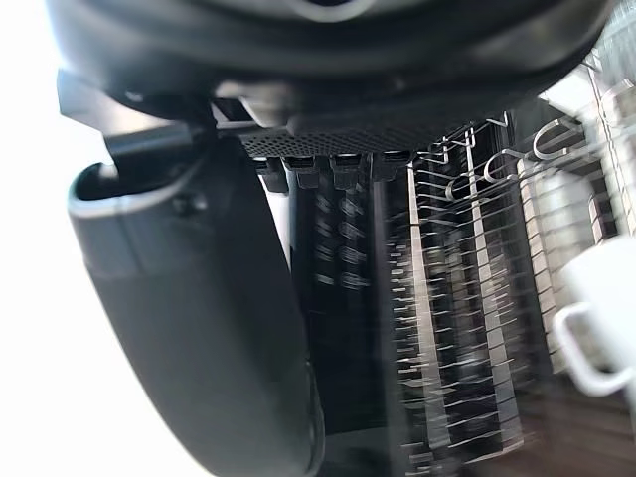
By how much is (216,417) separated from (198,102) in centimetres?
6.1

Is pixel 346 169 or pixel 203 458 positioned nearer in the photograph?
pixel 203 458

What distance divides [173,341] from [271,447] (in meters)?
0.04

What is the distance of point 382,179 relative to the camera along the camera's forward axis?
134 millimetres

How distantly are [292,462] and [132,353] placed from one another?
0.05 metres

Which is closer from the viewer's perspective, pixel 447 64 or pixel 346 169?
pixel 447 64

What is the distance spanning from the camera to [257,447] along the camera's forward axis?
7.1 centimetres

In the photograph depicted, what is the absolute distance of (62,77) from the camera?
4.4 centimetres

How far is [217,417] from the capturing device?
0.06 meters

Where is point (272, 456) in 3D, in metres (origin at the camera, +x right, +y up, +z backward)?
(-0.013, -0.053, -0.074)

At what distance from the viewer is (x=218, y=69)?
0.142 ft

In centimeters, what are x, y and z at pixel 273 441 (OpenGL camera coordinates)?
(-1.2, -4.8, -7.2)

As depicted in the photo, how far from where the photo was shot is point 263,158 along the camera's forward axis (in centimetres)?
10.1

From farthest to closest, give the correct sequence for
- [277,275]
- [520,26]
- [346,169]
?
[346,169]
[277,275]
[520,26]

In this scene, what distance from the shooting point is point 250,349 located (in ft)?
0.19

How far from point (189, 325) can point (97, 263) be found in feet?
0.06

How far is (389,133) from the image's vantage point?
0.224ft

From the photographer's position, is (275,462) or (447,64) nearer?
(447,64)

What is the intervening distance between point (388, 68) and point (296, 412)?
7.5 cm

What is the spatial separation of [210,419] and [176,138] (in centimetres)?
5.5

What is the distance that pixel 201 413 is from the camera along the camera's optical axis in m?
0.06

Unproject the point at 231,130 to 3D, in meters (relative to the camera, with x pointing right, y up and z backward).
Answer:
(-0.021, 0.025, -0.068)

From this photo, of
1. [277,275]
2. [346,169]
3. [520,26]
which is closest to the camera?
[520,26]
